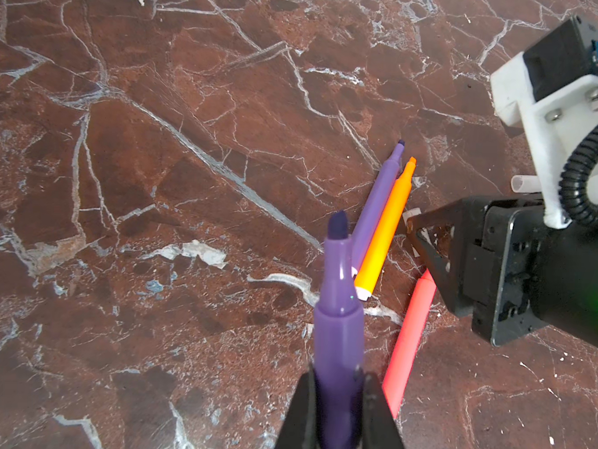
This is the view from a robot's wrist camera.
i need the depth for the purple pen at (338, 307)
7.8 centimetres
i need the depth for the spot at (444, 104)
27.5 centimetres
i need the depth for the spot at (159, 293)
21.9 centimetres
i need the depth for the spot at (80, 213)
23.0 centimetres
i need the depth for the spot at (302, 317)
22.0 centimetres
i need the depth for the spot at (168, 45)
26.8 centimetres
